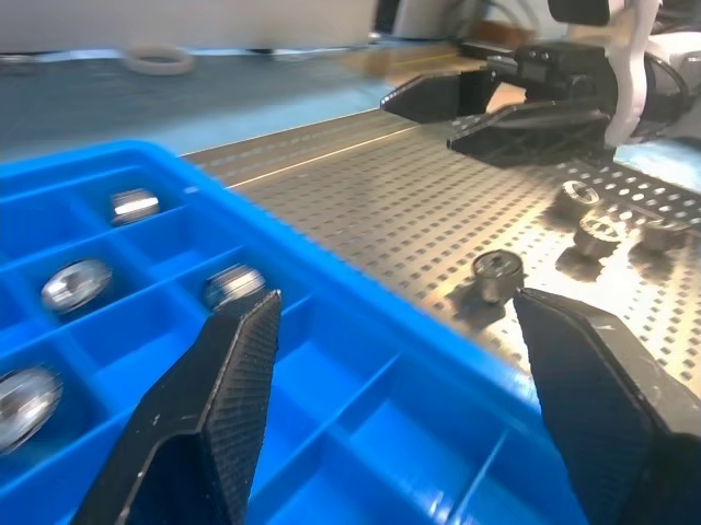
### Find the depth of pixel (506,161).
20.3 cm

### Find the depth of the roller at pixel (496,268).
30.2 cm

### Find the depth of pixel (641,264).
37.2 cm

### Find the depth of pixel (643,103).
21.4 cm

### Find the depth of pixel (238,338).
7.4 cm

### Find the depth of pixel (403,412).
21.2 cm

